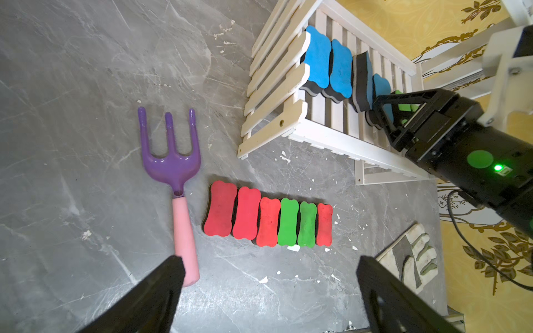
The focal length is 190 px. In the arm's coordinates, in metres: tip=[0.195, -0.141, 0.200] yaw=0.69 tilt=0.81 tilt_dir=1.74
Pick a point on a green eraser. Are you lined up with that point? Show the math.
Green eraser: pixel (308, 208)
Going straight down, the gripper lands at: (205, 228)
Gap right in the picture ≈ 0.176 m
Gap up in the picture ≈ 0.022 m
Picture right, in the arm's axes = (cos(yaw), sin(yaw)) = (cos(0.69), sin(0.69)) = (0.771, 0.637)
Picture up, in the arm's axes = (-sin(yaw), cos(yaw)) = (-0.637, 0.771)
Move = gap right · picture right + gap up · picture up = 0.176 · (0.771, 0.637) + 0.022 · (-0.637, 0.771) = (0.122, 0.129) m
Goal = tip + move = (0.195, -0.141) + (0.122, 0.129) = (0.317, -0.012) m
Length of the move = √(0.122² + 0.129²) = 0.178 m
Lined up (within 0.02 m)? 0.178 ≥ 0.02, so no
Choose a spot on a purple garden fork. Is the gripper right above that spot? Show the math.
Purple garden fork: pixel (173, 169)
Going straight down, the gripper lands at: (205, 228)
Gap right in the picture ≈ -0.046 m
Gap up in the picture ≈ 0.073 m
Picture right, in the arm's axes = (cos(yaw), sin(yaw)) = (cos(0.69), sin(0.69)) = (0.771, 0.637)
Picture up, in the arm's axes = (-sin(yaw), cos(yaw)) = (-0.637, 0.771)
Move = gap right · picture right + gap up · picture up = -0.046 · (0.771, 0.637) + 0.073 · (-0.637, 0.771) = (-0.082, 0.027) m
Goal = tip + move = (0.195, -0.141) + (-0.082, 0.027) = (0.113, -0.114) m
Length of the move = √((-0.082)² + 0.027²) = 0.086 m
Lined up (within 0.02 m)? 0.086 ≥ 0.02, so no
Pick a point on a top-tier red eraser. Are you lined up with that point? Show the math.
Top-tier red eraser: pixel (324, 209)
Going straight down, the gripper lands at: (205, 228)
Gap right in the picture ≈ 0.215 m
Gap up in the picture ≈ 0.020 m
Picture right, in the arm's axes = (cos(yaw), sin(yaw)) = (cos(0.69), sin(0.69)) = (0.771, 0.637)
Picture up, in the arm's axes = (-sin(yaw), cos(yaw)) = (-0.637, 0.771)
Move = gap right · picture right + gap up · picture up = 0.215 · (0.771, 0.637) + 0.020 · (-0.637, 0.771) = (0.153, 0.152) m
Goal = tip + move = (0.195, -0.141) + (0.153, 0.152) = (0.348, 0.011) m
Length of the move = √(0.153² + 0.152²) = 0.216 m
Lined up (within 0.02 m)? 0.216 ≥ 0.02, so no
